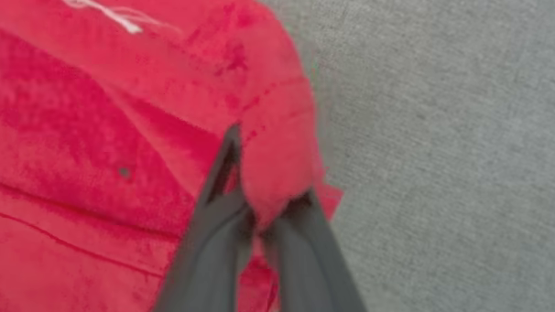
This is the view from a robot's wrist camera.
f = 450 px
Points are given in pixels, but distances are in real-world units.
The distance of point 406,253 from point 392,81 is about 7 cm.
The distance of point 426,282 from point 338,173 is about 6 cm.
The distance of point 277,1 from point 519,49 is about 10 cm.
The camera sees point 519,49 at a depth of 19 cm.
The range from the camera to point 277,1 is 18 cm.
